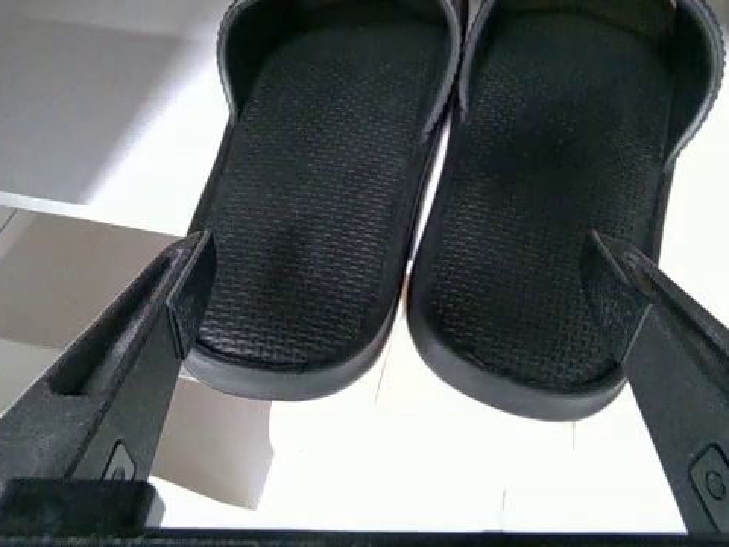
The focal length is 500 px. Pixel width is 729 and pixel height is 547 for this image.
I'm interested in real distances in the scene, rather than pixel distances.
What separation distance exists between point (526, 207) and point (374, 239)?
5.1 cm

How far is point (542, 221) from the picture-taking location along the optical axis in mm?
161

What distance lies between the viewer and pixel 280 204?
16.9cm

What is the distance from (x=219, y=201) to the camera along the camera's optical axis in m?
0.172

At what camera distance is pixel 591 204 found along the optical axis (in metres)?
0.164

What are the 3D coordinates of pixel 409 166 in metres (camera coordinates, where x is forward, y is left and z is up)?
(0.174, -0.015, 0.037)

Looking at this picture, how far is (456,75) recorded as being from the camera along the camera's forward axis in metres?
0.186

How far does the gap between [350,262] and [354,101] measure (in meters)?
0.067

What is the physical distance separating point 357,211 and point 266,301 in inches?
1.67

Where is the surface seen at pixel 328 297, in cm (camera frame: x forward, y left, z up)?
(15.4, 1.1, -0.7)

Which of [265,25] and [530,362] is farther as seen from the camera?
[265,25]

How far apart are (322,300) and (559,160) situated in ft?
0.309

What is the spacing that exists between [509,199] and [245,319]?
0.094 metres

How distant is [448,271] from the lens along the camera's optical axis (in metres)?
0.155

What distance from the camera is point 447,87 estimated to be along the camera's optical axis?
0.604ft

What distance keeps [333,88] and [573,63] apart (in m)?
0.091

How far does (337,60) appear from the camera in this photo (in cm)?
19.6

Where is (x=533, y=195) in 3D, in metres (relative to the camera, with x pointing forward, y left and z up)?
(0.165, -0.056, 0.026)

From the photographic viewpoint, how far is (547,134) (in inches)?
6.87
